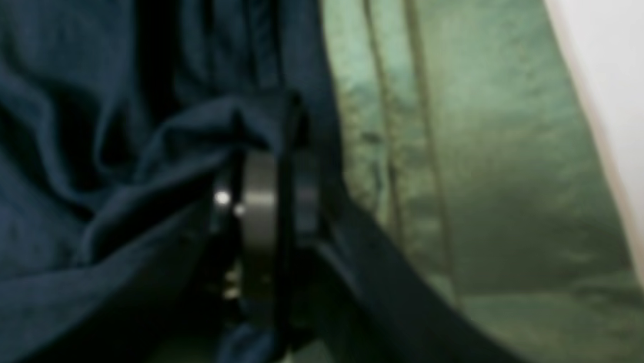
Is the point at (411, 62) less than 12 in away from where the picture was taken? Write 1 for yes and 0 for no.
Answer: 1
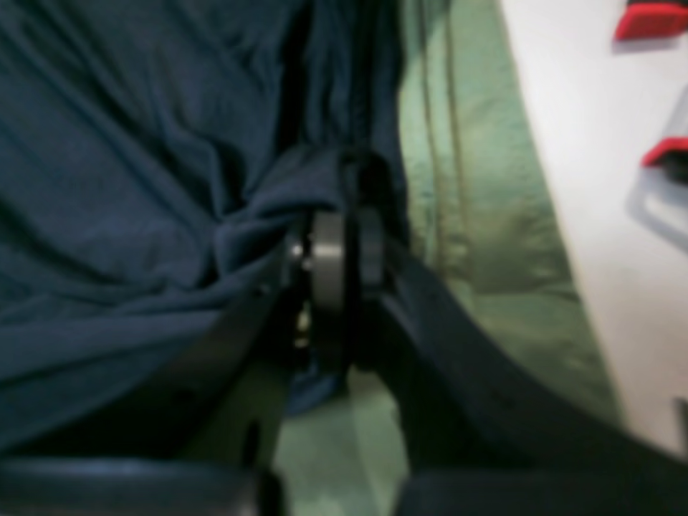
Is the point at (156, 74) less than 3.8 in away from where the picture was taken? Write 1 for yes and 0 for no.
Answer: 0
